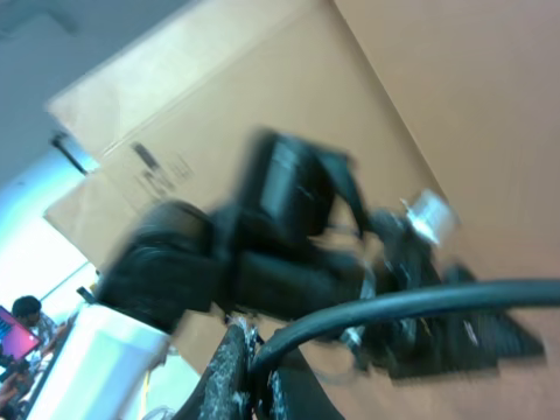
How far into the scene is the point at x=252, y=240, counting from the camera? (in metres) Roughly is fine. around 0.24 metres
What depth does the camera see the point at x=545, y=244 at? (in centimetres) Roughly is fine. around 76 centimetres
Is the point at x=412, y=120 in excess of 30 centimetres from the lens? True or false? true
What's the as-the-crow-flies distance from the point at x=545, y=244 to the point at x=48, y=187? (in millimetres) around 4052 millimetres
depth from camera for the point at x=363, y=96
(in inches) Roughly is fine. around 37 inches
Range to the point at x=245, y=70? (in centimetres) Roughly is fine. around 86 centimetres
